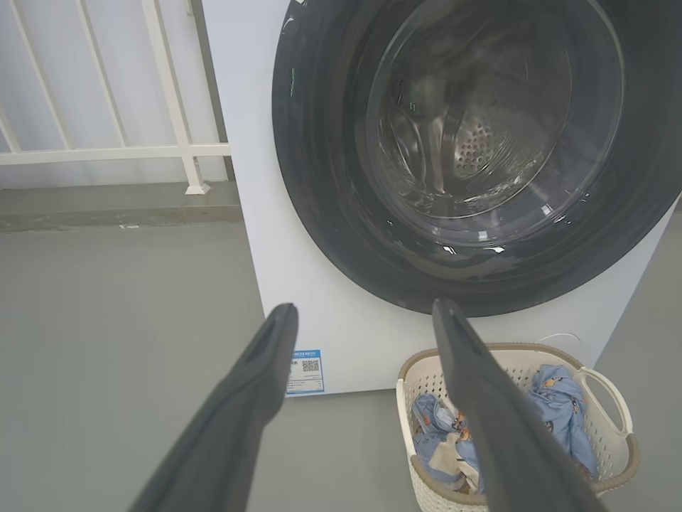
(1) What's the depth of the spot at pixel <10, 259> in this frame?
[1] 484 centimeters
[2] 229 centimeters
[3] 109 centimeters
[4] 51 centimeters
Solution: [3] 109 centimeters
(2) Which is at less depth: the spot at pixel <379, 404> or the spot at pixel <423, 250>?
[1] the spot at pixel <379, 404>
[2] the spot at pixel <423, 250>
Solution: [2] the spot at pixel <423, 250>
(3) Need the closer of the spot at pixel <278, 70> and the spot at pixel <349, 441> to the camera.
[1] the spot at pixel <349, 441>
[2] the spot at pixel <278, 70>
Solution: [2] the spot at pixel <278, 70>
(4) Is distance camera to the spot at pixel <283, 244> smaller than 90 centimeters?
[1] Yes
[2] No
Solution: [1] Yes
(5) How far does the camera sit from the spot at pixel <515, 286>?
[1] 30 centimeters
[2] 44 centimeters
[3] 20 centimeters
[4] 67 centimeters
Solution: [2] 44 centimeters
